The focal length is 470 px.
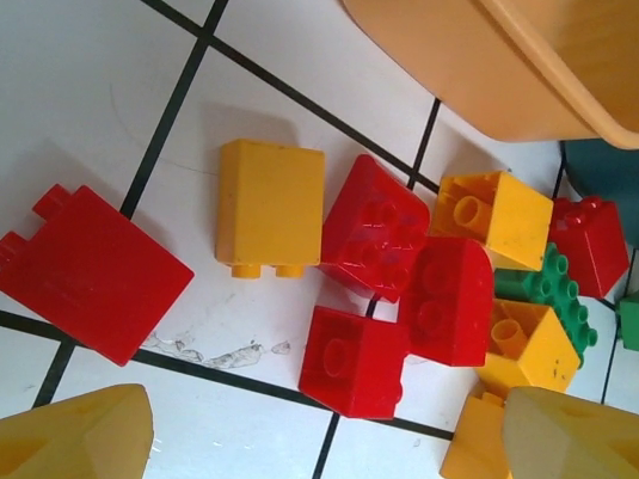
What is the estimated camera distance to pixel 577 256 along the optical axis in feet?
0.743

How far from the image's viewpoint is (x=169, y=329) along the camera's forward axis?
0.482ft

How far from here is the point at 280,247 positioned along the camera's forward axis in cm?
15.0

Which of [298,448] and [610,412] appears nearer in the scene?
[610,412]

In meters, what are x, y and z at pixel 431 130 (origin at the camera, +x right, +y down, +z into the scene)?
(0.049, -0.048, 0.206)

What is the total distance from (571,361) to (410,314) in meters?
0.085

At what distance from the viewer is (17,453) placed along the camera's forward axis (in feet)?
0.235

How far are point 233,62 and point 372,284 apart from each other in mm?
89

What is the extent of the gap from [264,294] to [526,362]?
114 millimetres

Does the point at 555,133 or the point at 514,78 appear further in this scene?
the point at 555,133

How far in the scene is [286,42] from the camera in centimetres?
16.7

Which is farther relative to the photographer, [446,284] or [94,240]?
[446,284]

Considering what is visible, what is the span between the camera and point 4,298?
0.123 meters

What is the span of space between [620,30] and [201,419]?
0.824 feet

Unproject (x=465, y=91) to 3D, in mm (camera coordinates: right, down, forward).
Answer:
(57, -58, 185)

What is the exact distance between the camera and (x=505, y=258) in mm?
191

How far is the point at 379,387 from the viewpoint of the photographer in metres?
0.153

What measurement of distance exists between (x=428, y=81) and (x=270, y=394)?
13.6 centimetres

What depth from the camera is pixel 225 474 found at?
0.518 ft

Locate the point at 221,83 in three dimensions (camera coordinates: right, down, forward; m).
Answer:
(-0.032, -0.051, 0.154)

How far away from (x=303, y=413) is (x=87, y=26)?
0.474ft

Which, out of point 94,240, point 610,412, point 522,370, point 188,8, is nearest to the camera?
point 610,412

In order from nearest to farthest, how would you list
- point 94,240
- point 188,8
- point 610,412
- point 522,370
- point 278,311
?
point 610,412 < point 94,240 < point 188,8 < point 278,311 < point 522,370
